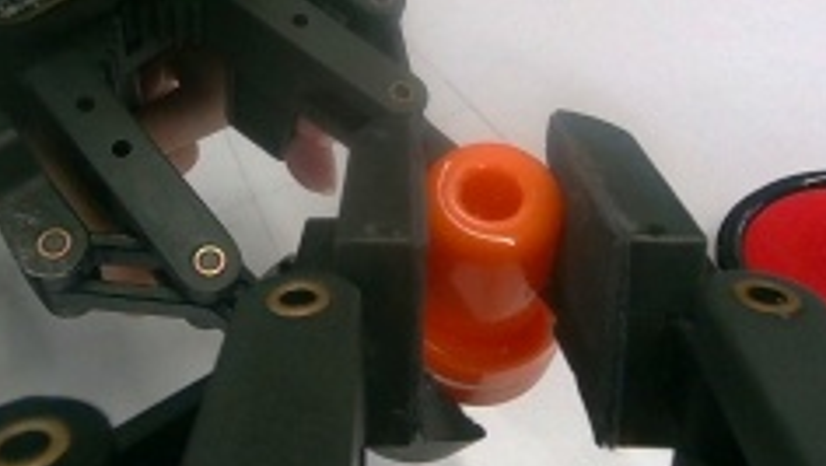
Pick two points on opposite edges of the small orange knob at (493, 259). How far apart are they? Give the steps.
True span ≈ 3.5 cm
Edge pixels: (490, 401), (496, 145)
Span in pixels = √((496 - 490)² + (401 - 145)²) = 256 px
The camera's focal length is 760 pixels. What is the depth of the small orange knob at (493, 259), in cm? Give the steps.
Distance from the camera = focal length × true span / span in pixels = 760 × 3.5 / 256 = 10.4 cm
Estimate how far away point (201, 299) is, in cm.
12.7
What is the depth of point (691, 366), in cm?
7.4
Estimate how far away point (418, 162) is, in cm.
9.0
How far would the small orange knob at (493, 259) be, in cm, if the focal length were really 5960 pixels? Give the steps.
Distance from the camera = focal length × true span / span in pixels = 5960 × 3.5 / 256 = 81.5 cm
